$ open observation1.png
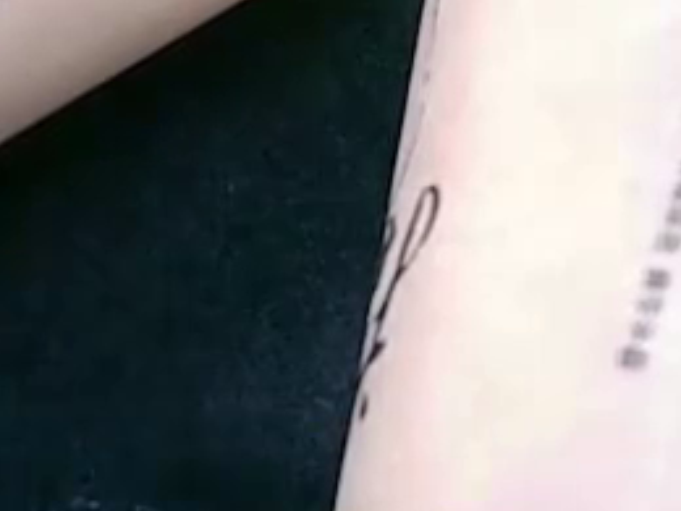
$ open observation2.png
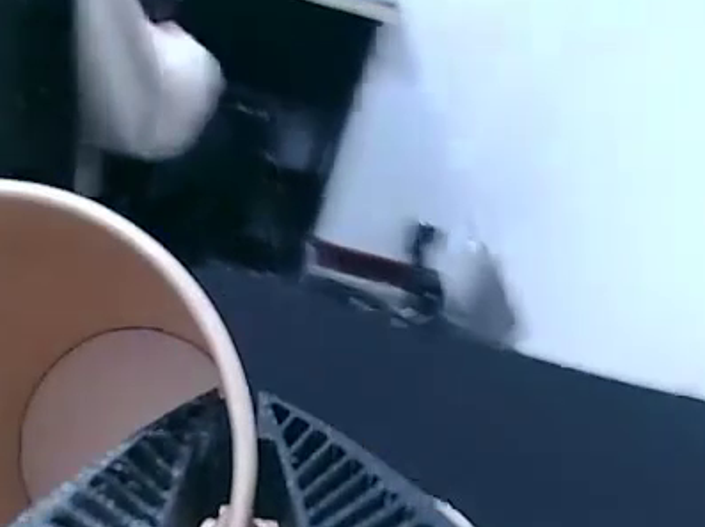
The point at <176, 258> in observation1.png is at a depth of 14.7 centimetres.
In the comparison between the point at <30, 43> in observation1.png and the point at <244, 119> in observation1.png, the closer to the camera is the point at <30, 43> in observation1.png.
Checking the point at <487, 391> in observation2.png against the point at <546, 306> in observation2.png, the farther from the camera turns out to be the point at <546, 306> in observation2.png.
